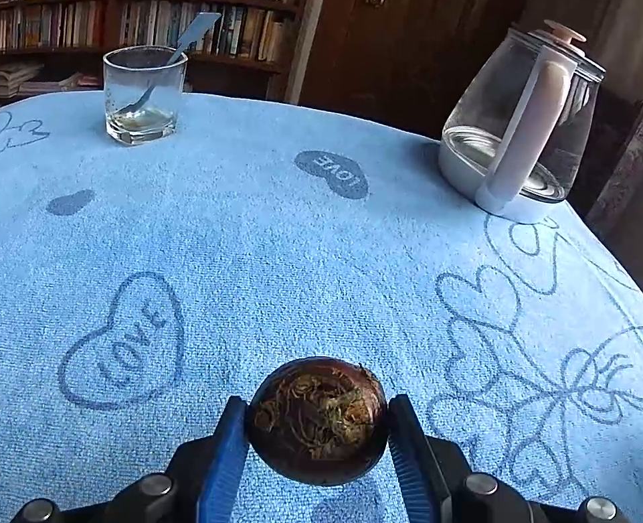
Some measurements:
* **depth reading for the blue tablecloth at [256, 261]:** 23.8 cm
* **less depth (the spot at [158, 1] vs the spoon at [195, 32]):** The spoon at [195, 32]
* **the white handle at [524, 134] distance to camera:** 29.0 cm
* **extra camera distance the spot at [615, 226] compared to the spot at [122, 286]:** 74.8 cm
